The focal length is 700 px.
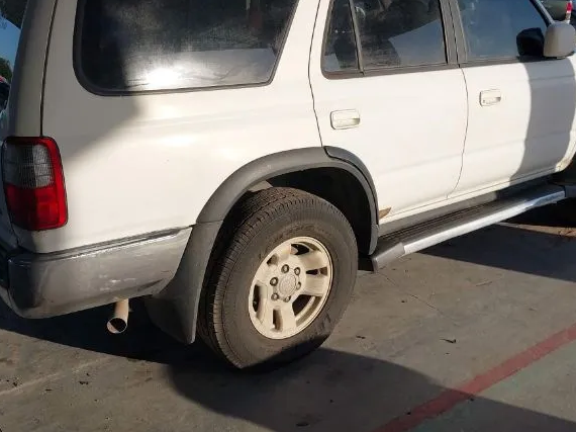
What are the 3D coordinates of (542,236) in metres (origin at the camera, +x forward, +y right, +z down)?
(5.03, 1.83, 0.14)

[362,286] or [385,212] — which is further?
[362,286]

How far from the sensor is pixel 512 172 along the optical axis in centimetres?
429

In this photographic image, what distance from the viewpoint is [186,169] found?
273 centimetres

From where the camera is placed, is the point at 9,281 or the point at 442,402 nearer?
the point at 9,281

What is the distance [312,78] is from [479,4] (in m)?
1.49

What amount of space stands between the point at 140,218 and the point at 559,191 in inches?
119

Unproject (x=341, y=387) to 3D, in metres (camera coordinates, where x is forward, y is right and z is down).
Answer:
(3.24, 0.24, 0.78)

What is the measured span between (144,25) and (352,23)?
1085 millimetres

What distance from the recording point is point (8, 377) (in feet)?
10.9

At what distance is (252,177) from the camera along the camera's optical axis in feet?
9.54

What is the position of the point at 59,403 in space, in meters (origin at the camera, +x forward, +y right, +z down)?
(3.13, -1.01, 0.82)

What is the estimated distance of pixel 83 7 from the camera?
2.52m

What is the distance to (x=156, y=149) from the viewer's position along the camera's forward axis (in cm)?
264

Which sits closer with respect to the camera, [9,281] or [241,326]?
[9,281]

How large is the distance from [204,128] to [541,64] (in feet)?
8.02

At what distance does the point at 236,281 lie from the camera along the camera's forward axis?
3003 millimetres

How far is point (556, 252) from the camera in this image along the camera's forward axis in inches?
187

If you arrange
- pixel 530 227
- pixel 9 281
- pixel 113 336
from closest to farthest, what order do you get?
pixel 9 281 → pixel 113 336 → pixel 530 227

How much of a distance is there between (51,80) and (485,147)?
249 cm

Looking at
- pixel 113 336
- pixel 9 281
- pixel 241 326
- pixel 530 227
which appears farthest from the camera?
pixel 530 227

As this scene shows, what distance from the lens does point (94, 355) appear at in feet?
11.5

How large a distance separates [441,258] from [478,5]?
1.64 metres
